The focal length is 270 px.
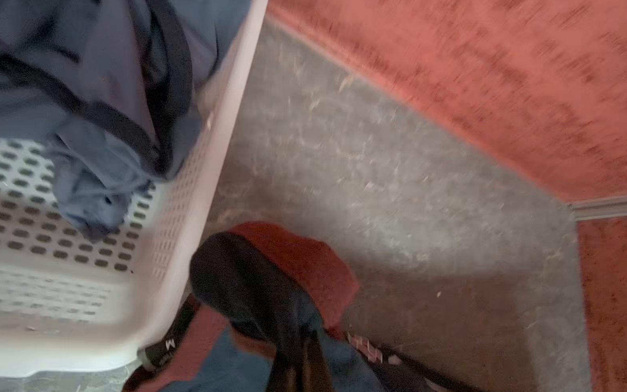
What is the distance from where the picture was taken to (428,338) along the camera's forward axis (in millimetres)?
409

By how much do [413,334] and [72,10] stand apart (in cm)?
50.8

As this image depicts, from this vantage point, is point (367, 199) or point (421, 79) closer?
point (367, 199)

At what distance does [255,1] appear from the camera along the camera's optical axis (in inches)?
10.13

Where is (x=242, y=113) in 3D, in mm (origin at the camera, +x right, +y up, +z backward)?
(-92, 99, -336)

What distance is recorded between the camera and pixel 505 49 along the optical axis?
15.20 inches

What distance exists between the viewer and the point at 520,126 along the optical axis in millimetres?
516

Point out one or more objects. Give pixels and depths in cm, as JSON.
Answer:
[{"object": "white perforated basket", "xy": [237, 89], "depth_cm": 22.7}]

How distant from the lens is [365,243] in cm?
38.7

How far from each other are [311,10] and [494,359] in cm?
59.5

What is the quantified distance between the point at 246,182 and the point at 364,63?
0.287 metres

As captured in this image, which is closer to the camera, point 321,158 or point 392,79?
point 321,158

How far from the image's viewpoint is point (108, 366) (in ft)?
0.500

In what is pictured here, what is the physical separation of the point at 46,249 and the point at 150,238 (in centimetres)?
8.0

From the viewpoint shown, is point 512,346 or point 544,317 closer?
point 512,346

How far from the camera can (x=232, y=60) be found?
0.241 metres

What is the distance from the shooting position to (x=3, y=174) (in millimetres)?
215

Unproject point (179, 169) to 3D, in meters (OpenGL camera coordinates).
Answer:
(-0.131, 0.025, -0.254)
